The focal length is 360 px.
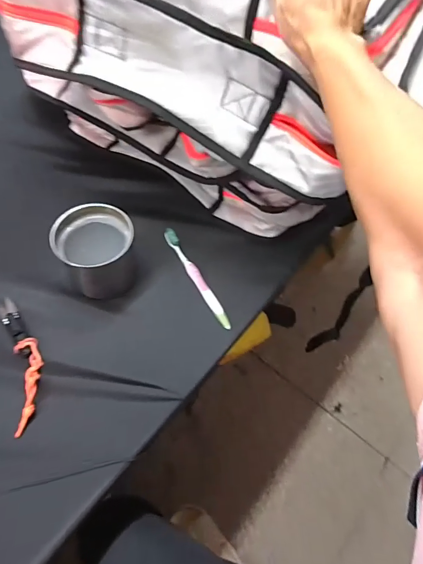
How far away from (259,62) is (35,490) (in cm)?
93.7

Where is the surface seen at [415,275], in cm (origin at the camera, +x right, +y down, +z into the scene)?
(13.0, -0.4, 23.7)

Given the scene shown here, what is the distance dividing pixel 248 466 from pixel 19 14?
45.84 inches

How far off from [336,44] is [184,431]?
1065mm

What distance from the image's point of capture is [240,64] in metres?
0.377

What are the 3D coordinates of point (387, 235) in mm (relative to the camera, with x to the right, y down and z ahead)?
(121, -32, 255)

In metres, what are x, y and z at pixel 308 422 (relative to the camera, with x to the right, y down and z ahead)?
(0.301, 0.438, 1.147)

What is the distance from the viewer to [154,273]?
56.5cm

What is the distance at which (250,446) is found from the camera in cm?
112.7

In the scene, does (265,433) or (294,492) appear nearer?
(294,492)

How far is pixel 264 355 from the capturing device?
1265 mm

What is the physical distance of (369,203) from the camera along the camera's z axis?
0.871 ft

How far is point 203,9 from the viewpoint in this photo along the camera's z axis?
43.4cm

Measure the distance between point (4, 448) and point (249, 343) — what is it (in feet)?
1.890

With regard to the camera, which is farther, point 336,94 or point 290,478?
point 290,478

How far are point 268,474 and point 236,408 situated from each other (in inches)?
8.06

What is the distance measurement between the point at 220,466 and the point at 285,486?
0.631ft

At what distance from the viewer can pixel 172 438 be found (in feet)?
3.611

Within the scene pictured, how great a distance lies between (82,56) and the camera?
0.434 metres

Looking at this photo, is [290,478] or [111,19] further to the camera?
[290,478]

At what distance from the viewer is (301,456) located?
1085 millimetres

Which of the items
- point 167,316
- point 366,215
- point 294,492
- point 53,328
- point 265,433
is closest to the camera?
point 366,215

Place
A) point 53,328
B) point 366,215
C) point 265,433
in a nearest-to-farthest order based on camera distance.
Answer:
point 366,215 < point 53,328 < point 265,433
